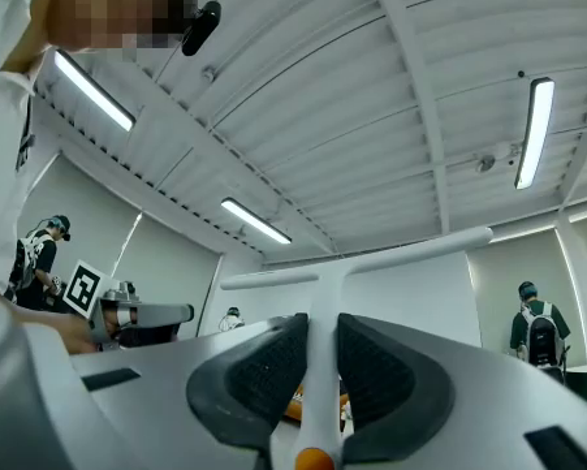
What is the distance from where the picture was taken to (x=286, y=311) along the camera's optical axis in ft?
12.711

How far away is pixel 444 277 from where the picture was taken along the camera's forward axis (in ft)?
7.612

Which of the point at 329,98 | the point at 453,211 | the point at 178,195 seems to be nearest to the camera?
the point at 329,98

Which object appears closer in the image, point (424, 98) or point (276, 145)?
point (424, 98)

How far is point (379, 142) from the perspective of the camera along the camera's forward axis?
1.628 metres

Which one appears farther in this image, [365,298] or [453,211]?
[365,298]

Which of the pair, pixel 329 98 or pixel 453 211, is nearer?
pixel 329 98

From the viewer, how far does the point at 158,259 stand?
3277 millimetres

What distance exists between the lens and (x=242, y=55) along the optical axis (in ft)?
3.778

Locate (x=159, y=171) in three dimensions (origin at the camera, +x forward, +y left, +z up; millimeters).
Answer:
(2654, 2054, 912)

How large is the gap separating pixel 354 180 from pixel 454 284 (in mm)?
2060

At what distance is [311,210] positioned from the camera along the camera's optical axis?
288.1cm

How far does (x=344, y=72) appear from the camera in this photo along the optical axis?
1145 millimetres

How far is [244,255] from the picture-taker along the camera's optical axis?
4548 mm

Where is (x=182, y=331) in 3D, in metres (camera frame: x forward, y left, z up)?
(3.426, 2.129, -1.836)

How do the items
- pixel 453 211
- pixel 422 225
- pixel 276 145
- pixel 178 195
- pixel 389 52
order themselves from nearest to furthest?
pixel 389 52, pixel 276 145, pixel 453 211, pixel 422 225, pixel 178 195

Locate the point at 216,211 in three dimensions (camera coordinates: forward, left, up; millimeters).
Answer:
(3448, 1378, 402)

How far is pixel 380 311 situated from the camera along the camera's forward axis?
2740 mm

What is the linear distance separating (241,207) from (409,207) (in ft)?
7.335

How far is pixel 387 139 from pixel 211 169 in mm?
2153

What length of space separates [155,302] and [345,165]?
377.0cm

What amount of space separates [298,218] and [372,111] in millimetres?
1850

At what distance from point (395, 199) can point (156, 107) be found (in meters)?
2.893
